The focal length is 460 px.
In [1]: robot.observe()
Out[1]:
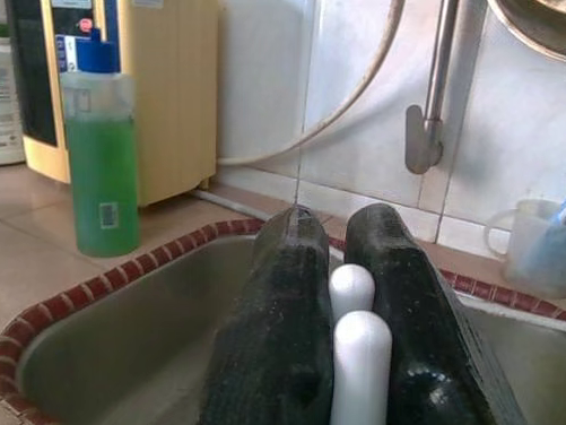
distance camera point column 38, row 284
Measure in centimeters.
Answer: 40
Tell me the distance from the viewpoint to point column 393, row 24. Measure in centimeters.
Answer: 40
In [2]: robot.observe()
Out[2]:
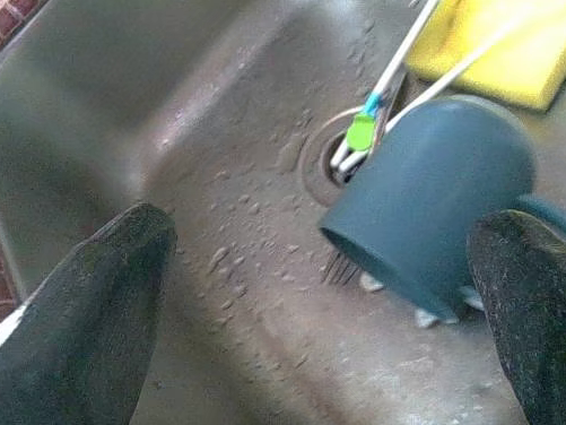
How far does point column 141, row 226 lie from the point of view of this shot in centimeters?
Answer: 9
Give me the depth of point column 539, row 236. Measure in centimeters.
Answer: 8
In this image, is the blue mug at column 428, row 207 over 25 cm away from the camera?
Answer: No
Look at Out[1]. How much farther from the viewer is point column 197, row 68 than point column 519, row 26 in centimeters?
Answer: 13
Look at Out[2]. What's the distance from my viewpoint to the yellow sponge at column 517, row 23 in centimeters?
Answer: 25
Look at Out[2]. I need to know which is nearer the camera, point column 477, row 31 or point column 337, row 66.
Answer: point column 477, row 31
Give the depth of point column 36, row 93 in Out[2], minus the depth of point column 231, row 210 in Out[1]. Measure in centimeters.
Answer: -24
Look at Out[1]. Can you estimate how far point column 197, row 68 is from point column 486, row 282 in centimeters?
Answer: 41
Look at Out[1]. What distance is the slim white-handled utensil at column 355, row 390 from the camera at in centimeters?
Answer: 6
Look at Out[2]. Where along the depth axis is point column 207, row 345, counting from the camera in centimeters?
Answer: 29
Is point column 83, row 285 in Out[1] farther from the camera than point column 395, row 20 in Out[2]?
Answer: Yes
